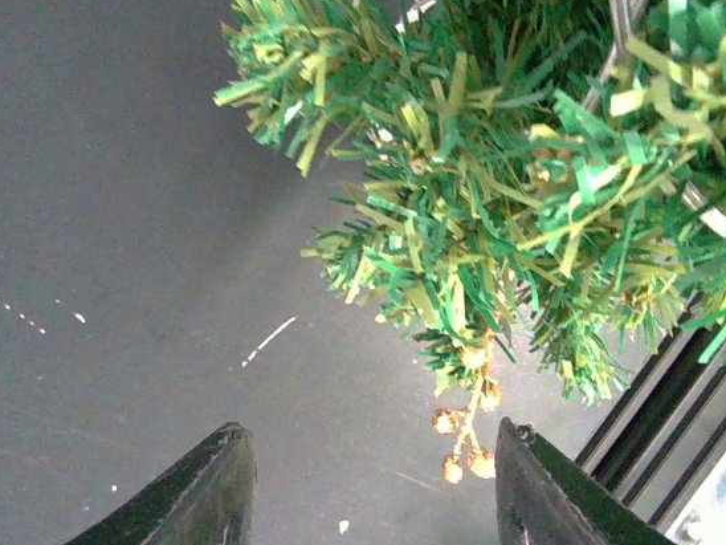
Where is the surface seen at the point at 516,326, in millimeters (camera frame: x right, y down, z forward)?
(97, 34, 327)

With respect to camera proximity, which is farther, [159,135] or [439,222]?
[159,135]

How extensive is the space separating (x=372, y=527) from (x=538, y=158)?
1.029 feet

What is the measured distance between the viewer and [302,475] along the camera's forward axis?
320mm

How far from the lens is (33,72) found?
265 mm

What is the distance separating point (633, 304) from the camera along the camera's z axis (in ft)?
0.389

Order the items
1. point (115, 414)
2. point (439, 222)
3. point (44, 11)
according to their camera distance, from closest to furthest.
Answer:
point (439, 222) < point (44, 11) < point (115, 414)

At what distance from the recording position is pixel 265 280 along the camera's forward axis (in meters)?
0.299

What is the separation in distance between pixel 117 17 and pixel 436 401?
279 millimetres

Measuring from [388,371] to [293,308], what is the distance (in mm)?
70

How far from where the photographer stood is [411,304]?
0.111 meters

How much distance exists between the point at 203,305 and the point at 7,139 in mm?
129

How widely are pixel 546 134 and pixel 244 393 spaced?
26.7cm

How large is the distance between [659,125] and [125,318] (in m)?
0.283

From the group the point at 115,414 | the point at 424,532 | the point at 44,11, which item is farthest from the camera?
the point at 424,532

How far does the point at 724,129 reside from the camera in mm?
65

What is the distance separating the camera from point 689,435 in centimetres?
36.3

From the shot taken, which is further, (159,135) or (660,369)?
(660,369)

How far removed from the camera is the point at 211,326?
0.977 feet

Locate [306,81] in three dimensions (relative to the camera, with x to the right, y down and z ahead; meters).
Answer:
(-0.011, -0.038, 0.104)

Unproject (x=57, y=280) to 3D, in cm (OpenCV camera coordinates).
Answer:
(-16.3, 0.4, 28.1)

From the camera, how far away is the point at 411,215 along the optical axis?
10.3 cm
